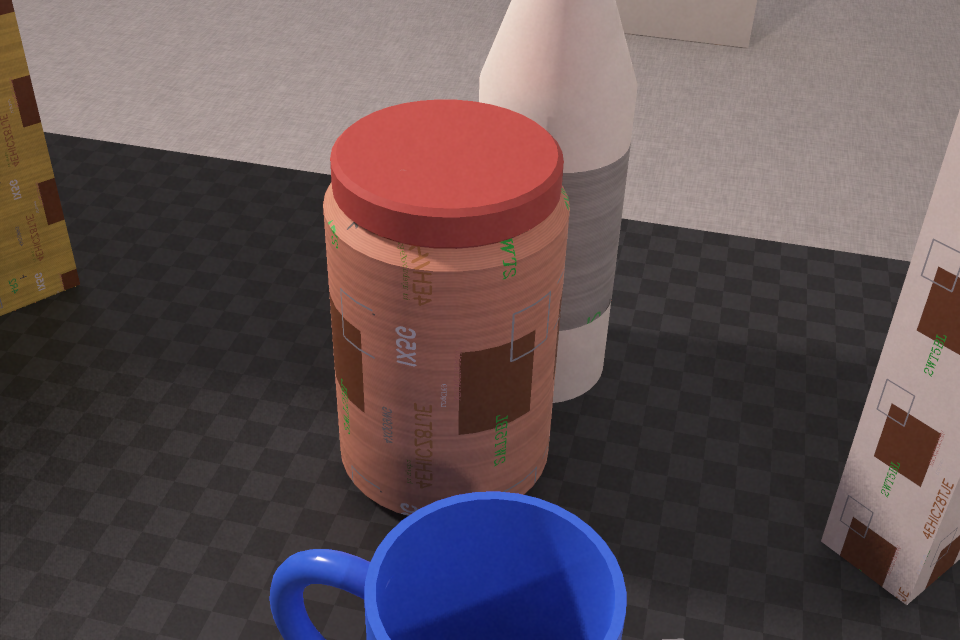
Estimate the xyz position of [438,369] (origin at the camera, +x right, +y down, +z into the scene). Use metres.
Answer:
(-0.014, 0.017, 0.372)

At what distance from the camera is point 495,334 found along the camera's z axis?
1.206ft

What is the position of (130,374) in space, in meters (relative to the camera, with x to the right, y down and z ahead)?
(-0.155, 0.024, 0.489)

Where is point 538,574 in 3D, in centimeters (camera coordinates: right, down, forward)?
(1.8, 7.7, 33.3)

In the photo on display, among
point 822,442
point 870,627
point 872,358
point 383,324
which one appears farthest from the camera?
point 872,358

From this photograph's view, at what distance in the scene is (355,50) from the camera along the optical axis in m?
2.887

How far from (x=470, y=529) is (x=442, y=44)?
107.33 inches

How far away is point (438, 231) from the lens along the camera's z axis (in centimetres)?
34.2

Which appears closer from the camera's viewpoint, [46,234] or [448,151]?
[448,151]

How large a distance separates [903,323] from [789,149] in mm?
2278

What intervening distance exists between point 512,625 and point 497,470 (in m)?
0.070

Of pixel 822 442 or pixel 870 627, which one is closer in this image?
pixel 870 627

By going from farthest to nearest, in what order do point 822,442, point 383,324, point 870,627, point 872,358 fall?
point 872,358, point 822,442, point 870,627, point 383,324

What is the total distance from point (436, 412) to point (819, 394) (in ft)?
0.646

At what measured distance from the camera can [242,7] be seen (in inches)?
121.83

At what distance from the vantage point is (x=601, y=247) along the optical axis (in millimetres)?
440

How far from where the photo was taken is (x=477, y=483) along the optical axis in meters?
0.408

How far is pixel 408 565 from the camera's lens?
1.046 ft

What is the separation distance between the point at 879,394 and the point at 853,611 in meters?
0.083

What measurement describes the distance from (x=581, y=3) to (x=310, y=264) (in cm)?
22.8

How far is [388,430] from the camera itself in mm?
396

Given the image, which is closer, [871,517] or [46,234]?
[871,517]

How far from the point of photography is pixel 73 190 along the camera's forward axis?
2.000 ft
